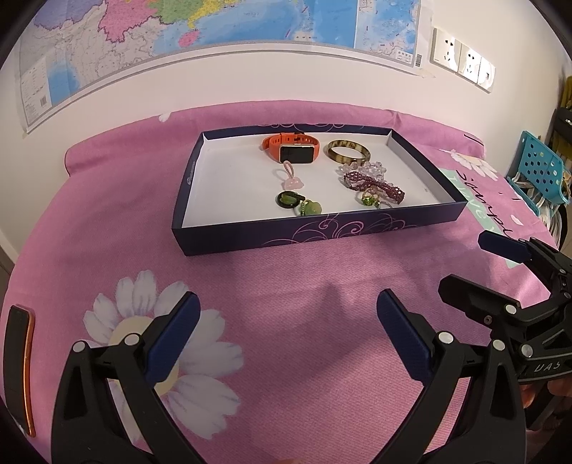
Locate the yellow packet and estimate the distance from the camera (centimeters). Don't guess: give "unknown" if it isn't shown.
unknown
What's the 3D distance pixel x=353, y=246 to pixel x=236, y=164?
16.9 centimeters
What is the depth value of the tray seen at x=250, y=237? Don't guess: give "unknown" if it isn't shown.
16.4 centimeters
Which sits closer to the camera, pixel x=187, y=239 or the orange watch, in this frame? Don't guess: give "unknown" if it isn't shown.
pixel x=187, y=239
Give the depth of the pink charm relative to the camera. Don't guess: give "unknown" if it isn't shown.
22.1 centimeters
